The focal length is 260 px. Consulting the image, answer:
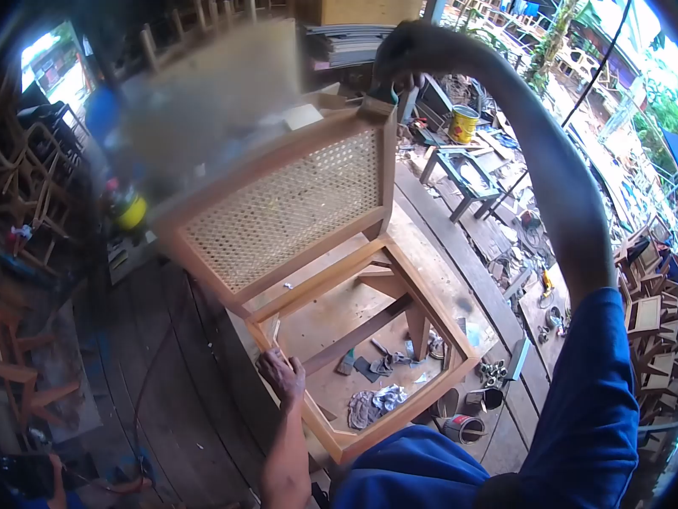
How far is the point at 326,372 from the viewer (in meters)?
1.036

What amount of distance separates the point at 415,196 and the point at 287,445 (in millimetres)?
1911

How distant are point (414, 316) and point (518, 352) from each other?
4.058ft

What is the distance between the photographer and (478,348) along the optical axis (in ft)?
3.567

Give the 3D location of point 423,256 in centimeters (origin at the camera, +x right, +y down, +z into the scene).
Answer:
(41.6, 0.6, 123.7)

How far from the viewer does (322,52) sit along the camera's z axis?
1531mm

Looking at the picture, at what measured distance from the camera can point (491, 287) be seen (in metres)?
1.678

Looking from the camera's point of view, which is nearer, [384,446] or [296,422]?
[296,422]

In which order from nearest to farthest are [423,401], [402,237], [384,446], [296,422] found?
[296,422]
[384,446]
[423,401]
[402,237]

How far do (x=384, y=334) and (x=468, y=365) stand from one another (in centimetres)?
49.1

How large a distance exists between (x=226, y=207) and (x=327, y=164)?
0.197 meters

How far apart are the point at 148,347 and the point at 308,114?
1873 millimetres

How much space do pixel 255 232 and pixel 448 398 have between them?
1.365 metres

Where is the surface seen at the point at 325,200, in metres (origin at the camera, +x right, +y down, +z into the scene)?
(-0.027, -0.110, 0.523)

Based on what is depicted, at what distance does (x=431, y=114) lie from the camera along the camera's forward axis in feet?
7.316

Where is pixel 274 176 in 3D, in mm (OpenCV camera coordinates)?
(-107, -129, 411)

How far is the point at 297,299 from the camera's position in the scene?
2.289 ft

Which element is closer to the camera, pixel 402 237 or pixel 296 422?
pixel 296 422

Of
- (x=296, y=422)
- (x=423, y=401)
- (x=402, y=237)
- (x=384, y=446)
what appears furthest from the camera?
(x=402, y=237)

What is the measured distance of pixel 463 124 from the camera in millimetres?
2491

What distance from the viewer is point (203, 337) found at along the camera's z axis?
4.721ft

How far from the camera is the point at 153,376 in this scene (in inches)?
53.70
